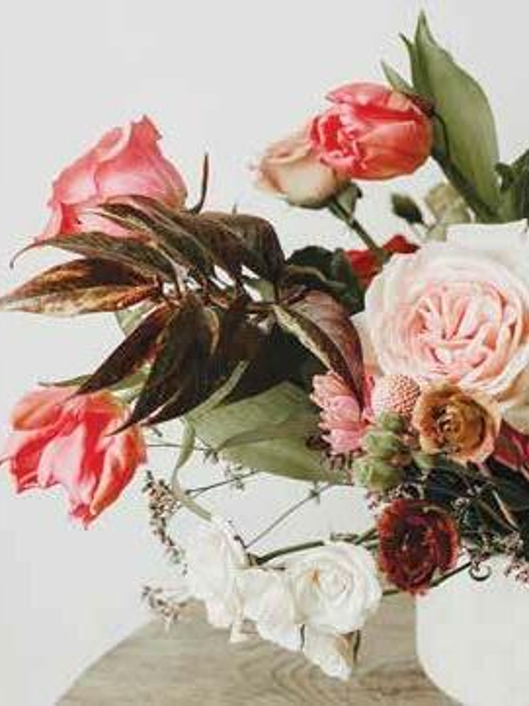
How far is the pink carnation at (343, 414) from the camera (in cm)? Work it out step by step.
Edge pixels: (327, 372), (354, 452)
Physical size ≈ 4.5 cm
Size in the image = √((354 − 327)² + (452 − 372)²) = 84 px
Focal length ≈ 1490 px
Distance = focal length × physical size / size in the image = 1490 × 4.5 / 84 = 79.8 cm
